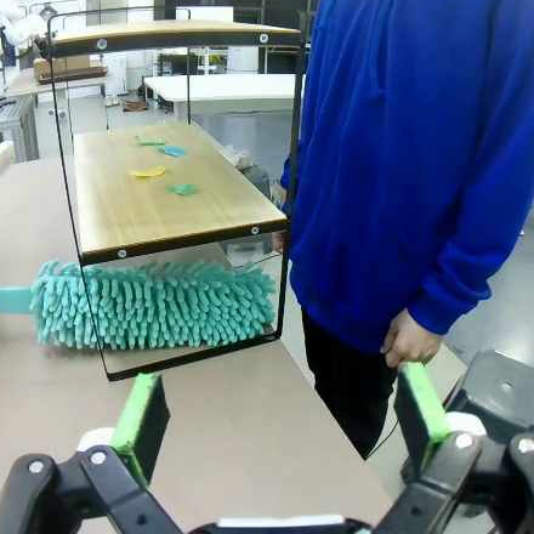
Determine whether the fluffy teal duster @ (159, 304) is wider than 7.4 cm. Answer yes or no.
yes
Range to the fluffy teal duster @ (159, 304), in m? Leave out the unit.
0.475
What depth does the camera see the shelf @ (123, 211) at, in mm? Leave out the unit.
432
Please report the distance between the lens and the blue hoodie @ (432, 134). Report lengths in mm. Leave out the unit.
440
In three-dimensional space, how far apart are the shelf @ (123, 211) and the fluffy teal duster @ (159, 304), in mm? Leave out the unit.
112
